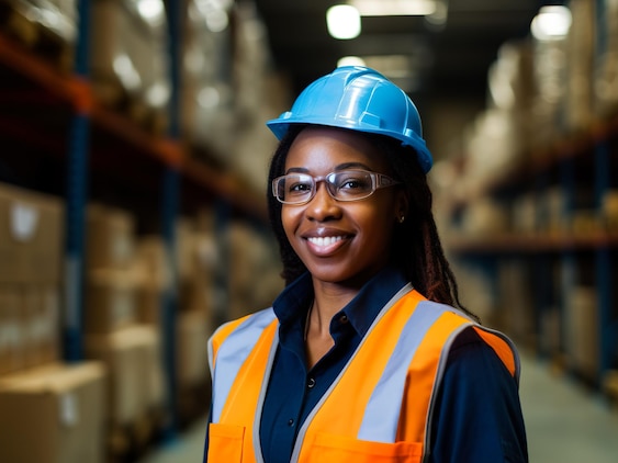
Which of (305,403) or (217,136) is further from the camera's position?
(217,136)

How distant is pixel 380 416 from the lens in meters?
1.32

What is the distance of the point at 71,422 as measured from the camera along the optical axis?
307cm

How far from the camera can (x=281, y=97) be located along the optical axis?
39.2 ft

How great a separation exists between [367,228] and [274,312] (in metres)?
0.32

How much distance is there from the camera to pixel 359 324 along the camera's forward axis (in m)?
1.53

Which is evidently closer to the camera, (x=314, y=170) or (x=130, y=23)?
(x=314, y=170)

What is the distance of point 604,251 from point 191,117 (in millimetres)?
3974

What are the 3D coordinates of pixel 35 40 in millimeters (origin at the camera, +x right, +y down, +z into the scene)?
(-1230, -862, 3107)

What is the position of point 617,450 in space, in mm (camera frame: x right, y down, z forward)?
(2156, 1531, 4881)

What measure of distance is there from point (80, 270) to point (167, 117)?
186 centimetres

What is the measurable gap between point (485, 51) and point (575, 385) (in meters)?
9.03

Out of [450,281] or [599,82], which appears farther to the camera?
[599,82]

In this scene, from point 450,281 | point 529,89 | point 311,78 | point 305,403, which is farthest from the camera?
point 311,78

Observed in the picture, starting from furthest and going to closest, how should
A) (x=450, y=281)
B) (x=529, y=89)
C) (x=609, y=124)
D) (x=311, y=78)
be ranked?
(x=311, y=78) > (x=529, y=89) > (x=609, y=124) > (x=450, y=281)

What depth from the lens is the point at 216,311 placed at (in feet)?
22.8

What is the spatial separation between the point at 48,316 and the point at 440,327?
263 centimetres

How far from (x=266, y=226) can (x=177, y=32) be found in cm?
718

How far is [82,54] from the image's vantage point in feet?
12.1

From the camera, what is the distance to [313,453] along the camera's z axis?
1370 millimetres

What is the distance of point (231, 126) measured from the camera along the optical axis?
704 cm

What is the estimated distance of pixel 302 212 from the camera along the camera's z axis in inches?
63.6

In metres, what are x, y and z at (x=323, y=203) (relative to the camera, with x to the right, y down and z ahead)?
(0.03, -0.06, 1.55)
